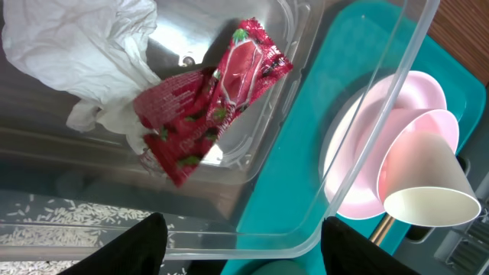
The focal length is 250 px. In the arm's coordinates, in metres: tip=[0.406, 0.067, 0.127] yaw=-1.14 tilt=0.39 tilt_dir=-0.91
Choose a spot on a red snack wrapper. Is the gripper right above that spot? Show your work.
Red snack wrapper: at (189, 108)
Spot straight below the gripper: (204, 158)
Offset right in the picture ≈ -0.004 m
Offset up in the picture ≈ 0.026 m
Picture right, in the arm's axes = (cos(yaw), sin(yaw)) = (cos(-1.14), sin(-1.14)) = (0.418, -0.909)
Picture up, in the arm's axes = (-sin(yaw), cos(yaw)) = (0.909, 0.418)
Move = offset right * picture right + offset up * picture up = -0.004 * (0.418, -0.909) + 0.026 * (0.909, 0.418) = (0.022, 0.015) m
Goal = tip + move = (0.406, 0.067) + (0.022, 0.015) = (0.428, 0.082) m
Length of the move = sqrt(0.022^2 + 0.015^2) = 0.027 m
Lined up (within 0.02 m)? 0.027 >= 0.02, so no
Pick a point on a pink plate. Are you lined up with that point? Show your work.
Pink plate: at (422, 95)
Spot straight below the gripper: (204, 158)
Offset right in the picture ≈ 0.275 m
Offset up in the picture ≈ 0.009 m
Picture right, in the arm's axes = (cos(yaw), sin(yaw)) = (cos(-1.14), sin(-1.14)) = (0.418, -0.909)
Picture up, in the arm's axes = (-sin(yaw), cos(yaw)) = (0.909, 0.418)
Move = offset right * picture right + offset up * picture up = 0.275 * (0.418, -0.909) + 0.009 * (0.909, 0.418) = (0.123, -0.246) m
Goal = tip + move = (0.406, 0.067) + (0.123, -0.246) = (0.529, -0.179) m
Length of the move = sqrt(0.123^2 + (-0.246)^2) = 0.275 m
Lined up (within 0.02 m)? 0.275 >= 0.02, so no
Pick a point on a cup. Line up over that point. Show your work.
Cup: at (429, 198)
Spot straight below the gripper: (204, 158)
Offset right in the picture ≈ 0.225 m
Offset up in the picture ≈ -0.080 m
Picture right, in the arm's axes = (cos(yaw), sin(yaw)) = (cos(-1.14), sin(-1.14)) = (0.418, -0.909)
Picture up, in the arm's axes = (-sin(yaw), cos(yaw)) = (0.909, 0.418)
Move = offset right * picture right + offset up * picture up = 0.225 * (0.418, -0.909) + (-0.080) * (0.909, 0.418) = (0.021, -0.238) m
Goal = tip + move = (0.406, 0.067) + (0.021, -0.238) = (0.427, -0.171) m
Length of the move = sqrt(0.021^2 + (-0.238)^2) = 0.239 m
Already lined up (within 0.02 m)? 0.239 >= 0.02, so no
